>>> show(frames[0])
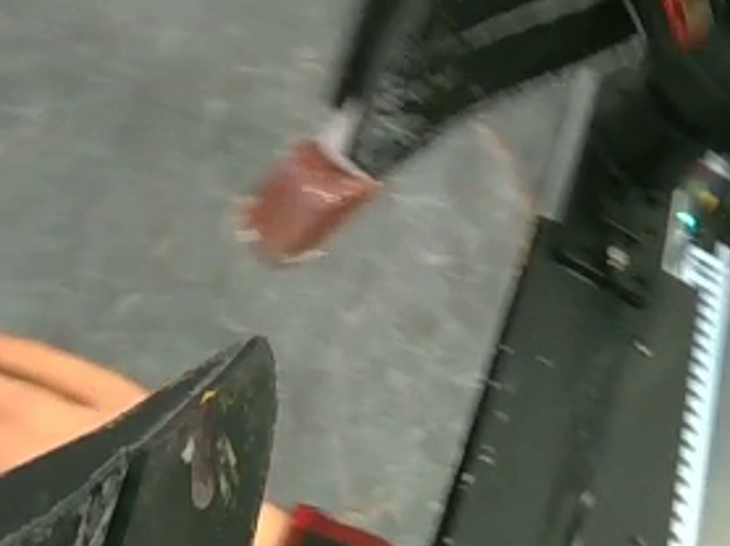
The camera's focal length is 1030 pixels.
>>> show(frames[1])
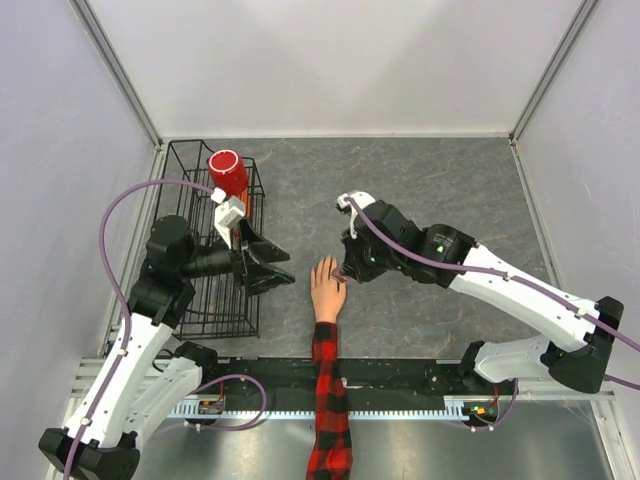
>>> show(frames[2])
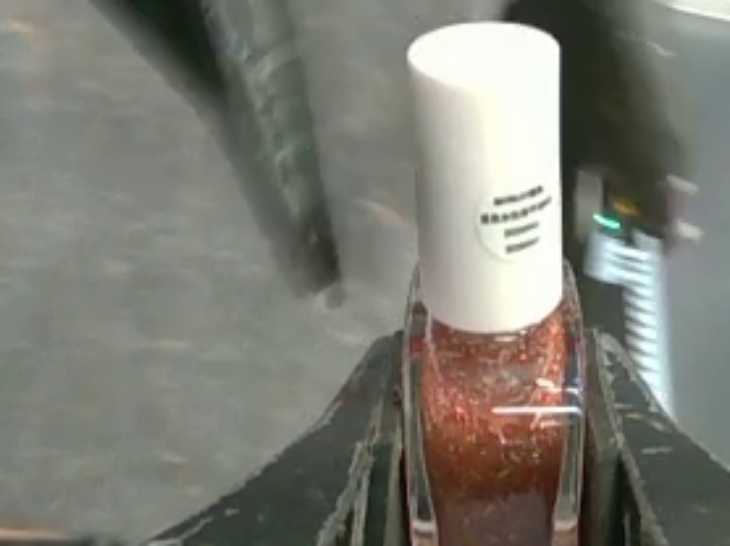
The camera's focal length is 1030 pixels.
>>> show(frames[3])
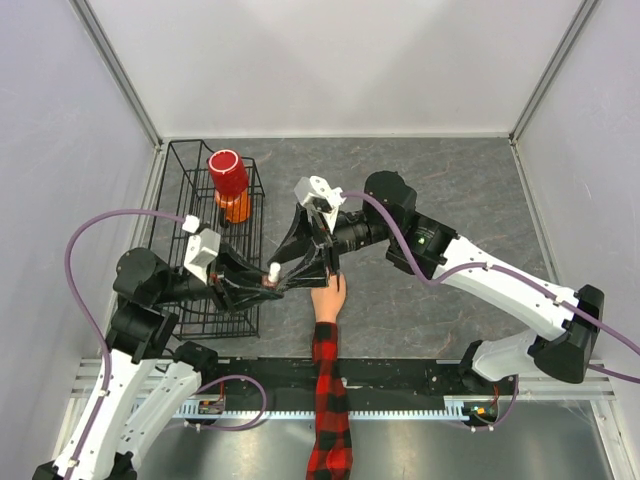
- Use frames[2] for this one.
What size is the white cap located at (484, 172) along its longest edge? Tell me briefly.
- 0.032 m end to end.
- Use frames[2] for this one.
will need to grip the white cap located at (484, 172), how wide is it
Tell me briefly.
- The white cap located at (484, 172): about 0.015 m.
